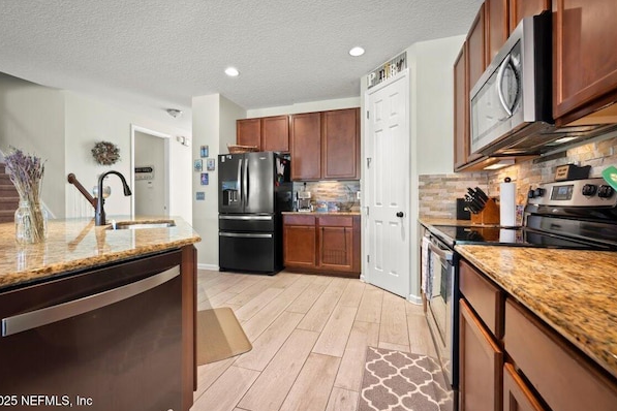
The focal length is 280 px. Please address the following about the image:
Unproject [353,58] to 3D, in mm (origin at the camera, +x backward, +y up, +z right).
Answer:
(-3037, 1616, 498)

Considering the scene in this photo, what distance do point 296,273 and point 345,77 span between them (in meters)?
2.72

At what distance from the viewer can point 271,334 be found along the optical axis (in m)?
2.20

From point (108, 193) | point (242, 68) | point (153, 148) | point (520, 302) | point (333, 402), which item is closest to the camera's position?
point (520, 302)

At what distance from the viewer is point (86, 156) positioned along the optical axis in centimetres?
445

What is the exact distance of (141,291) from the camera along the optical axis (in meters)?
0.96

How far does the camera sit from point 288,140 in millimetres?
4278

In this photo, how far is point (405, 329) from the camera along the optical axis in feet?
7.41

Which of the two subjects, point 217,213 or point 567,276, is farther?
point 217,213

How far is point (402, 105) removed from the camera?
290cm

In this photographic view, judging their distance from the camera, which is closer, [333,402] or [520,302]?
[520,302]

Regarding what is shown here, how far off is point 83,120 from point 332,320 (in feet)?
15.8

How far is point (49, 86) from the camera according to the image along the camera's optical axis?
12.8ft

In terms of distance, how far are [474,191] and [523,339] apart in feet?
6.15

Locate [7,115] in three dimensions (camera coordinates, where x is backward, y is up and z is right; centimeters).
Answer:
(-419, 136, -452)

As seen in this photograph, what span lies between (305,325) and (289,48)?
2653mm

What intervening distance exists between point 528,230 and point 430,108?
156 cm

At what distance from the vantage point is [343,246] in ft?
12.3

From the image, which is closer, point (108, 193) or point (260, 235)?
point (108, 193)

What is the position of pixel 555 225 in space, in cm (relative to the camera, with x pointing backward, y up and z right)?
(-137, -10, 121)

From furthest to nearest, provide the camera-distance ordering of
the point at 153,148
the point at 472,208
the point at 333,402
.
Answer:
the point at 153,148
the point at 472,208
the point at 333,402

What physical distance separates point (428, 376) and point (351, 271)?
6.71ft

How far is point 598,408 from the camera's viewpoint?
0.41 m
